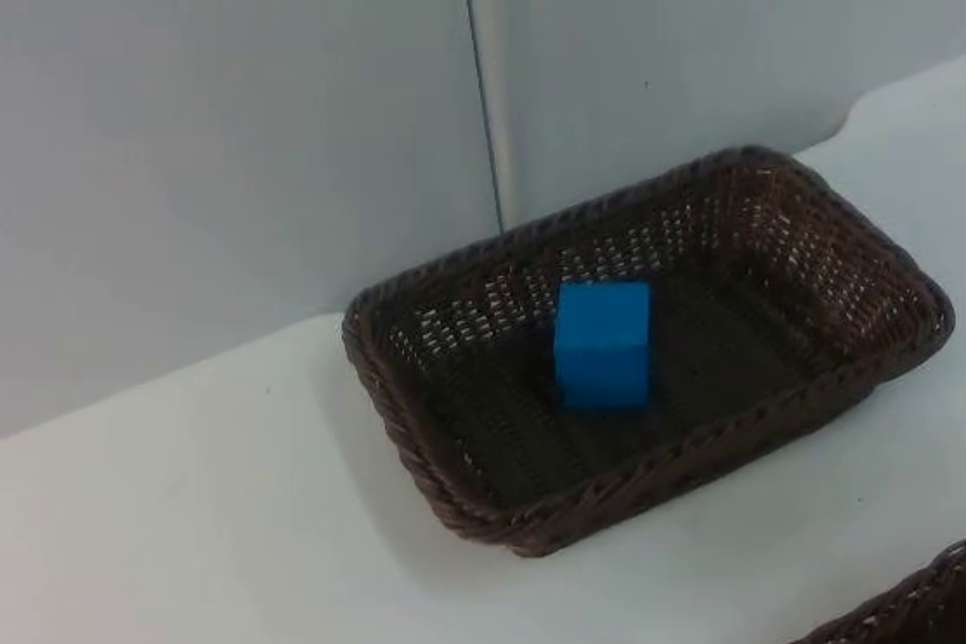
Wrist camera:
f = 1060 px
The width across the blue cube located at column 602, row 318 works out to 4.9 centimetres.
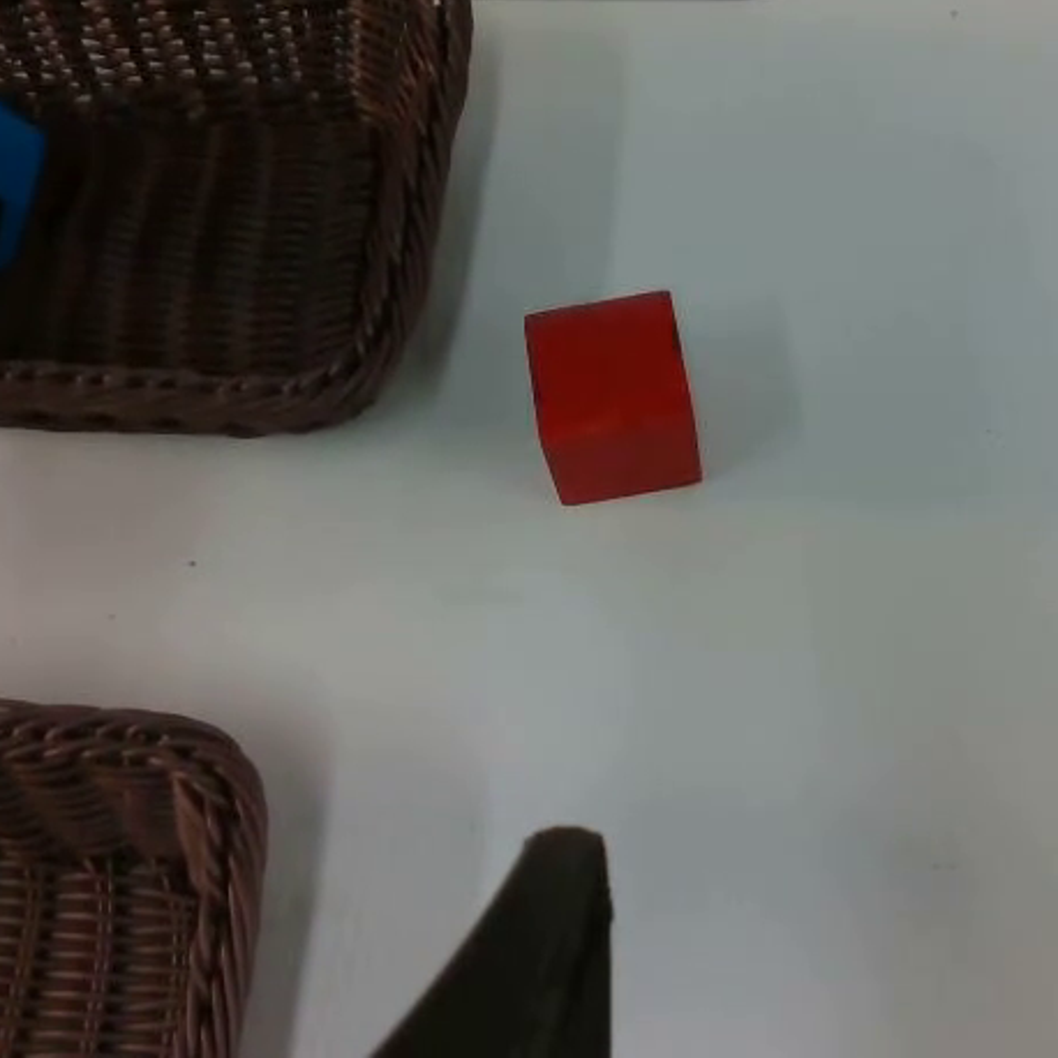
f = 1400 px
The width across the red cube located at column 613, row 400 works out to 4.7 centimetres.
